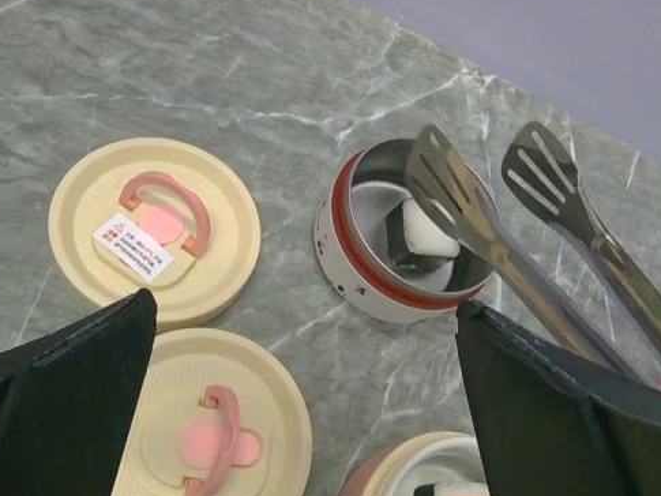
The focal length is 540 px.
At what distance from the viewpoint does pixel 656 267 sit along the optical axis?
47.9 centimetres

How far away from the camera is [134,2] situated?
0.38 m

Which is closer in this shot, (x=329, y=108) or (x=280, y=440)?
(x=280, y=440)

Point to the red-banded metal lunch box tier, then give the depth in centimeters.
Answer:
[361, 271], 30.8 centimeters

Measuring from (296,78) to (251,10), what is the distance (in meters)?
0.07

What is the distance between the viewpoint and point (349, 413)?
314 mm

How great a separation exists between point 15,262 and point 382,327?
0.709ft

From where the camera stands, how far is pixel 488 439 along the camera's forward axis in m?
0.12

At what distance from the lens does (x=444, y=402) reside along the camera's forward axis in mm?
341

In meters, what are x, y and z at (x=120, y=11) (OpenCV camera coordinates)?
(-0.149, -0.168, 0.373)

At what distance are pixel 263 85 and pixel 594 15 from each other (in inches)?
11.52

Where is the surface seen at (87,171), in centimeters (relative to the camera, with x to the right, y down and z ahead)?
(-13.6, -4.3, 29.7)

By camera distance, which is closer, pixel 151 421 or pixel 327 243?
pixel 151 421

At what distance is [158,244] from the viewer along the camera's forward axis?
292mm

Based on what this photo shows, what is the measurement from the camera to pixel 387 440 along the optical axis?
31.6 centimetres

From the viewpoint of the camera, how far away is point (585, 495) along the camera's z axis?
0.07m

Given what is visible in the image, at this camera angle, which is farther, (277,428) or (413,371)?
(413,371)

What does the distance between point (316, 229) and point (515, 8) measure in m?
0.29
